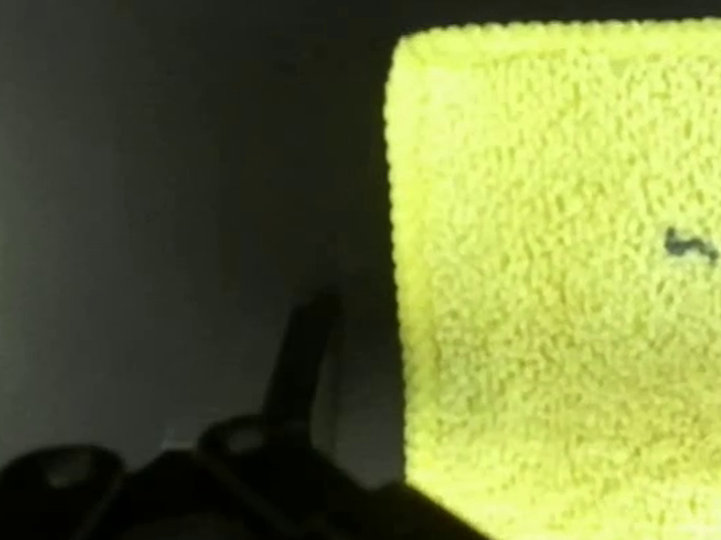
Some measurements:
1. what is distance of point [610, 200] to the camera
(Unit: cm) Return JSON.
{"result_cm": 15.2}
2. I want to know how far point [514, 3] is from the camera. (Unit: cm) Return JSON.
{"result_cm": 15.1}
3. Need depth of point [382, 120] from the camera. (Unit: cm) Return JSON.
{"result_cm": 15.7}
4. Verify: point [285, 394] has smaller depth from the camera than point [172, 331]. Return JSON.
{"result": true}
5. Distance between point [382, 120] and point [610, 200] please
(Unit: cm) Return JSON.
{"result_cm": 3.8}
6. Is point [463, 36] less than 8 cm from the camera? Return JSON.
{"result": false}
7. Camera distance of point [681, 231], in cm? Return JSON.
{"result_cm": 15.2}
8. Point [172, 331] from point [681, 231], distance, in cm? Return JSON.
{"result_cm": 8.4}
